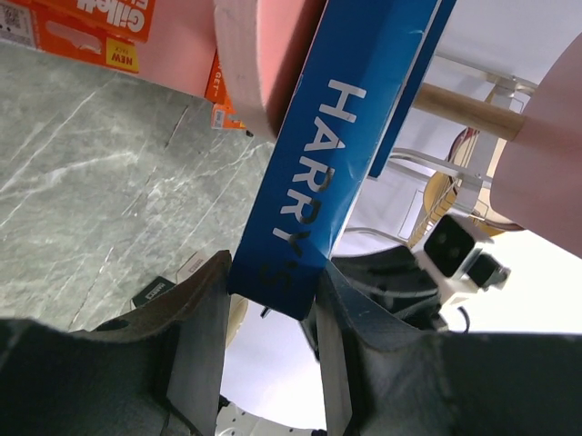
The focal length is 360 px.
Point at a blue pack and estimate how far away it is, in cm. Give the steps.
Pixel: (368, 41)
Opposite edges: (284, 124), (371, 162)
Apparent span = √((371 - 284)² + (162 - 124)²) = 95 px
Real span ≈ 3.2 cm
Distance = focal length · real span / apparent span = 360 · 3.2 / 95 = 12.1 cm
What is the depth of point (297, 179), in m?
0.12
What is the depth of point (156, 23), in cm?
27.8
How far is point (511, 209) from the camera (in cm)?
30.3
